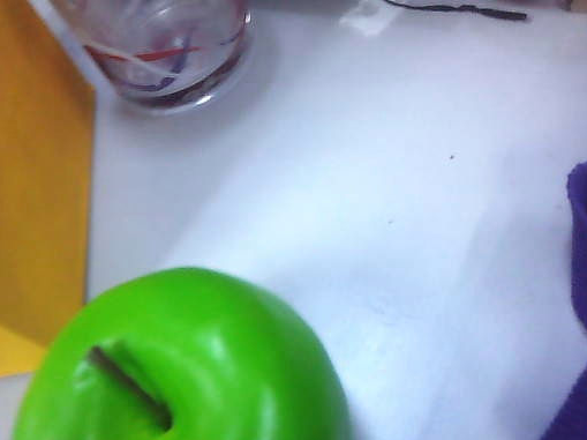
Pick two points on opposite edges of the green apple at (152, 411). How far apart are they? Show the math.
Real size ~ 7.7 cm
Opposite edges: (19, 411), (347, 411)
Size in pixels = 347 - 19 = 328 px
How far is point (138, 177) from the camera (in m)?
0.237
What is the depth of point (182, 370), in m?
0.110
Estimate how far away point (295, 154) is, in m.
0.215
